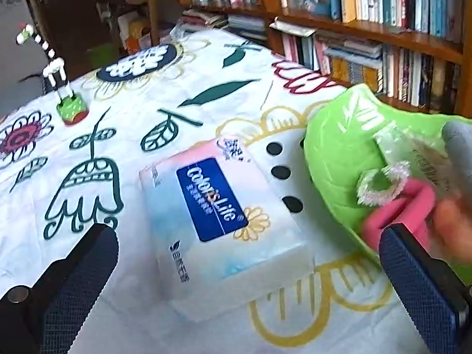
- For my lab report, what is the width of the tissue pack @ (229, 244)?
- approx. 87 mm
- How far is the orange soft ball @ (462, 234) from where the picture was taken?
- approx. 156 mm
